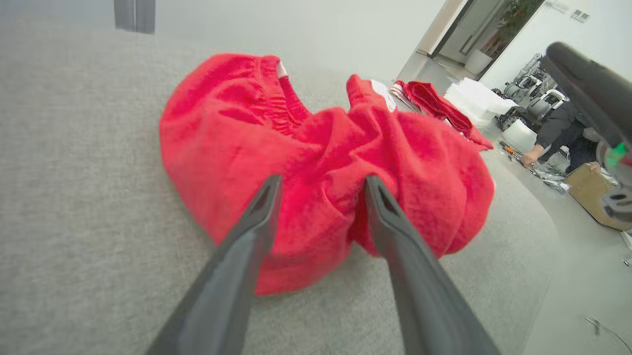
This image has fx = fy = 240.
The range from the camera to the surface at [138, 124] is 16.8 cm.
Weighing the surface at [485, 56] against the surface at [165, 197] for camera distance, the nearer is the surface at [165, 197].
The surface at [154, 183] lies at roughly 14.3 cm from the camera.
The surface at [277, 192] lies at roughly 9.2 cm from the camera.
